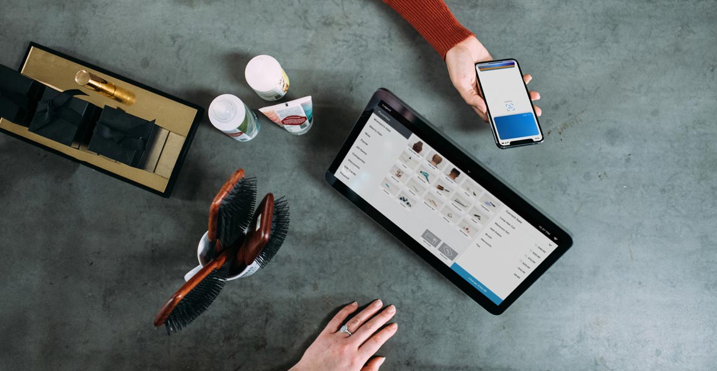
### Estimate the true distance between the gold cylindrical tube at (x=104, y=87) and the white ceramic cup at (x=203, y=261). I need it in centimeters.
About 31.3 cm.

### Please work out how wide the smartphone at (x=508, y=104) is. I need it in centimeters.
Somewhere near 6.8 cm.

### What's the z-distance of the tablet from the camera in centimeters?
Depth: 72.2 cm.

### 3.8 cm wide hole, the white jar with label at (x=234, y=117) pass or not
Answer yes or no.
No.

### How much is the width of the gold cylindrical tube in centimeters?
Approximately 2.2 cm.

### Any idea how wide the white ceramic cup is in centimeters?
I'd estimate 9.1 cm.

